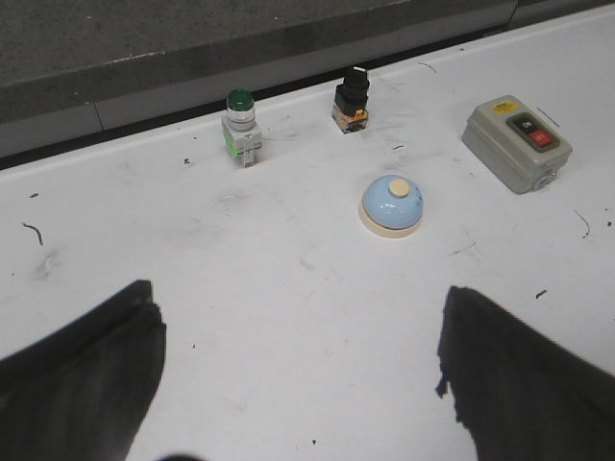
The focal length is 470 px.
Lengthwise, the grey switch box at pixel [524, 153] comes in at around 10.9 centimeters.
